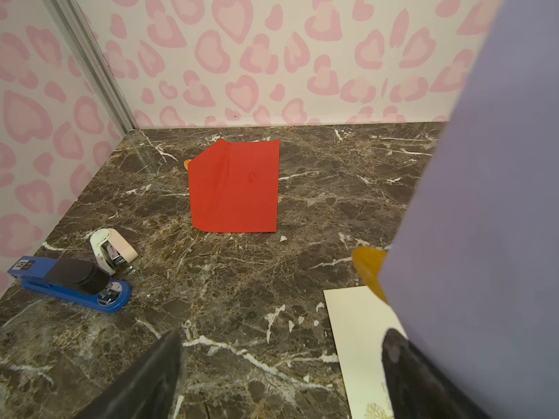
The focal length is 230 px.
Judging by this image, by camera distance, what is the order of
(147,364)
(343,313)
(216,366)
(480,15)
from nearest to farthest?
(147,364) < (216,366) < (343,313) < (480,15)

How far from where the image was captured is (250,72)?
1.571 feet

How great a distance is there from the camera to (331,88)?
1.629 ft

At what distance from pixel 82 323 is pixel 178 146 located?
32.9 centimetres

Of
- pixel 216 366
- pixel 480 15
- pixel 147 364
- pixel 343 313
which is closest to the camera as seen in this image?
pixel 147 364

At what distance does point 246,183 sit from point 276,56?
249mm

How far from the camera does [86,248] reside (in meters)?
0.35

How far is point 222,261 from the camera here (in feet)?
1.06

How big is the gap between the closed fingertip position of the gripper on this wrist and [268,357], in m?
0.18

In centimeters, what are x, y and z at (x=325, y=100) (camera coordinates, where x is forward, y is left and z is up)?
(51.2, -9.9, 22.4)

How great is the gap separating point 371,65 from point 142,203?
1.616 ft

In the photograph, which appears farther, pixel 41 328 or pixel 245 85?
pixel 245 85

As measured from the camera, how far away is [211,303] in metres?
0.29

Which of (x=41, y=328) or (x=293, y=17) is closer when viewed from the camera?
(x=41, y=328)

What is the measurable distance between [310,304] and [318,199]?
0.16 meters

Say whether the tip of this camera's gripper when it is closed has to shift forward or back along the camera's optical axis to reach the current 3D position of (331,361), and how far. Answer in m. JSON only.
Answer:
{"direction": "forward", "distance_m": 0.150}

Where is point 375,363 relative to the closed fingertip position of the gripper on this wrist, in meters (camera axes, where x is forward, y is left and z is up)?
(0.145, -0.098, -0.098)

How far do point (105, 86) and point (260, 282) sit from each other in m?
0.50

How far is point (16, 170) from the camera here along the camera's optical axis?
14.50 inches

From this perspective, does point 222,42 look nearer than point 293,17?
No

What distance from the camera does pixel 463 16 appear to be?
0.41m

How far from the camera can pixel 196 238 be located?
349mm

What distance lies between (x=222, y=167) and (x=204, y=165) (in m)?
0.03

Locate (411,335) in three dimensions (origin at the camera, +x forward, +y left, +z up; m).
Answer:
(0.069, -0.039, -0.035)

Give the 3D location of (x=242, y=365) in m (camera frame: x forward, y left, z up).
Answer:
(0.247, 0.039, -0.153)

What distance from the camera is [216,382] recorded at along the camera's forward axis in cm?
23.9

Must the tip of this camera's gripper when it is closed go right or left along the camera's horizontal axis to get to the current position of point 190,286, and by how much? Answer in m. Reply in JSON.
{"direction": "left", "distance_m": 0.114}
